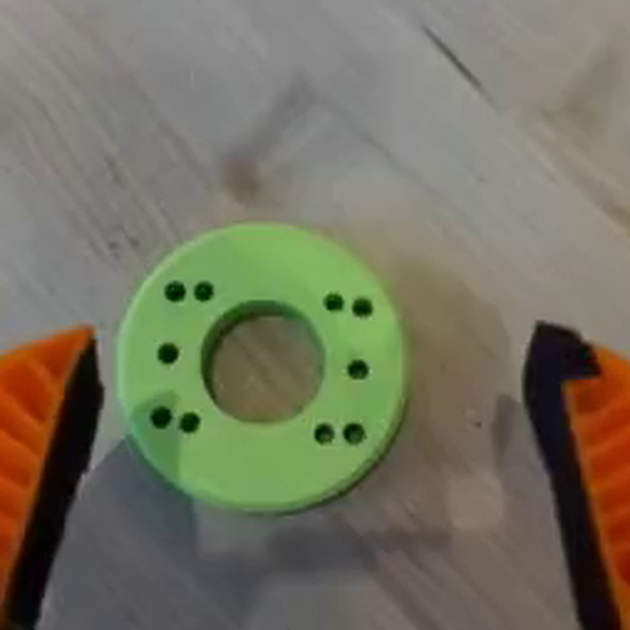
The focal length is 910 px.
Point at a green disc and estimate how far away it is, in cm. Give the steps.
Location: (259, 269)
Edges: (117, 367), (405, 367)
Apparent size = 405 - 117 = 288 px
Physical size ≈ 8.7 cm
Distance from the camera = focal length * physical size / apparent size = 910 * 8.7 / 288 = 27.5 cm
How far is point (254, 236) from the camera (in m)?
0.28
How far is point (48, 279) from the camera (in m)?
0.30
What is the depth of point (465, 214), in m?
0.30
